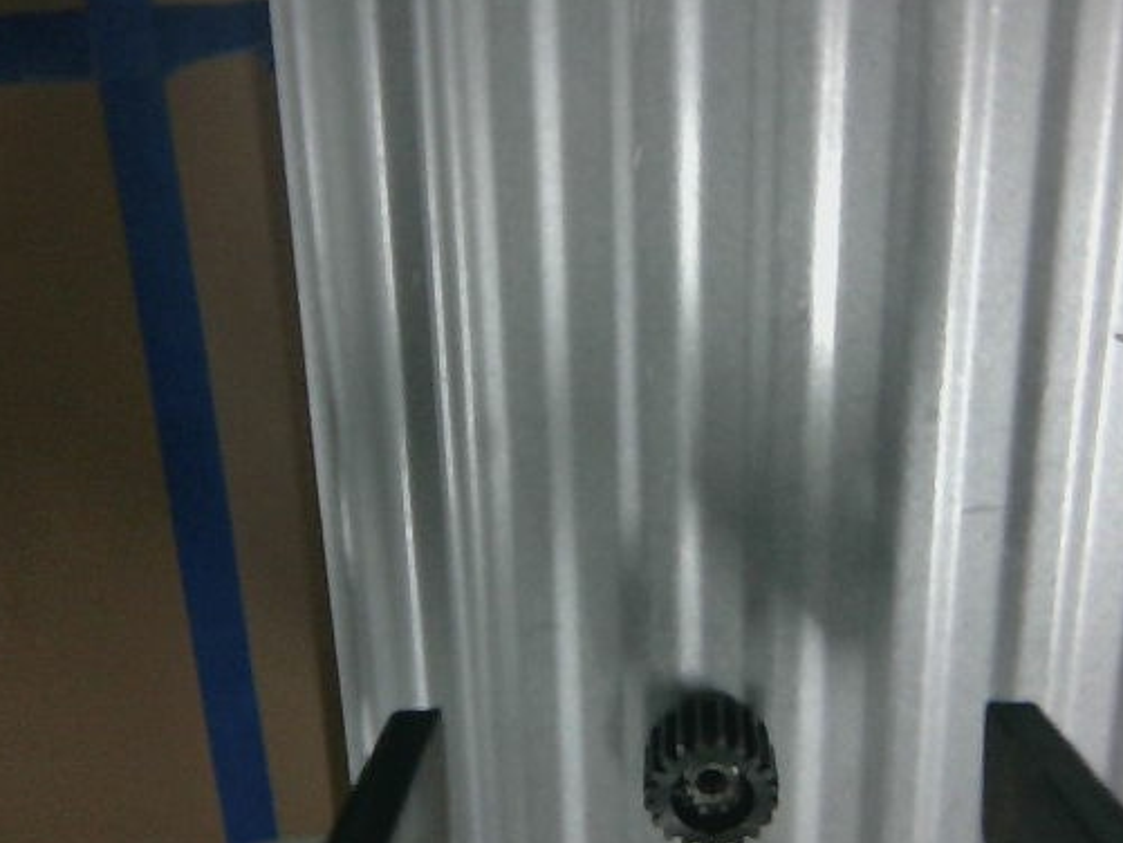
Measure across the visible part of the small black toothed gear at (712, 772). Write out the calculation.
Actual span ~ 2.0 cm
Opposite edges: (646, 772), (776, 772)
Apparent span = 776 - 646 = 130 px
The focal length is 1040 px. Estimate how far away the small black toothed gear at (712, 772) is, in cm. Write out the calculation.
Distance = focal length * actual span / apparent span = 1040 * 2.0 / 130 = 16.0 cm
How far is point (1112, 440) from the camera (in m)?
0.157
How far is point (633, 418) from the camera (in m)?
0.160
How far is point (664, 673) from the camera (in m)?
0.171
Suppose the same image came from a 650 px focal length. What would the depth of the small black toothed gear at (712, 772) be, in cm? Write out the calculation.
Distance = focal length * actual span / apparent span = 650 * 2.0 / 130 = 10.0 cm
